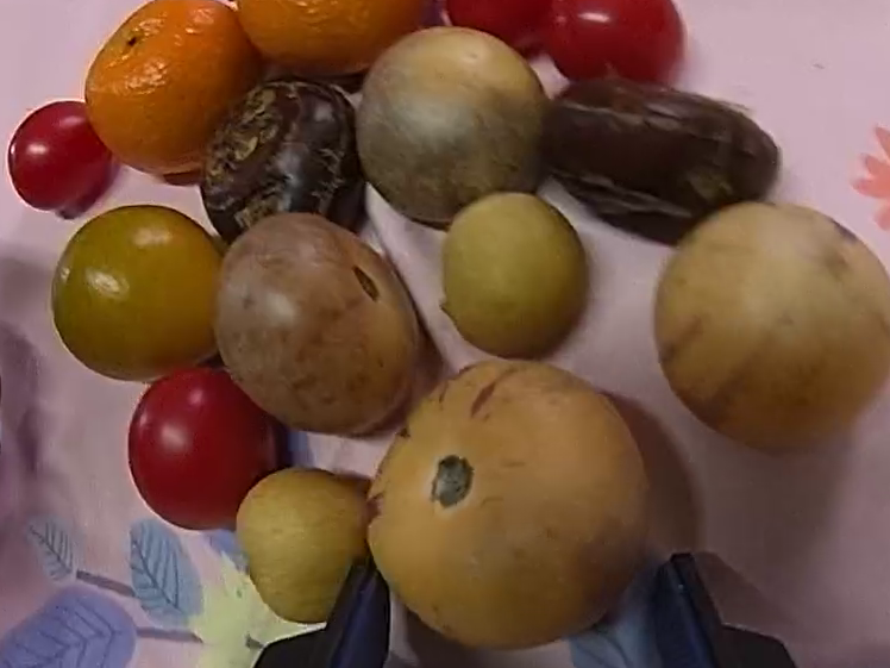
Would a robot that believes the orange fruit seen at (175, 67) is further right than the big tan round fruit seen at (512, 486) in this view be mistaken? Format: JSON

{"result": "yes"}

Suppose the orange fruit seen at (175, 67) and the big tan round fruit seen at (512, 486) swapped spots. In the image, which side of the orange fruit seen at (175, 67) would the big tan round fruit seen at (512, 486) then be on: left or right? Format: JSON

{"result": "left"}

If you swept your eyes up from the bottom edge of the picture, which of the orange fruit seen at (175, 67) or the big tan round fruit seen at (512, 486) would you come to first? Format: JSON

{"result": "the big tan round fruit"}

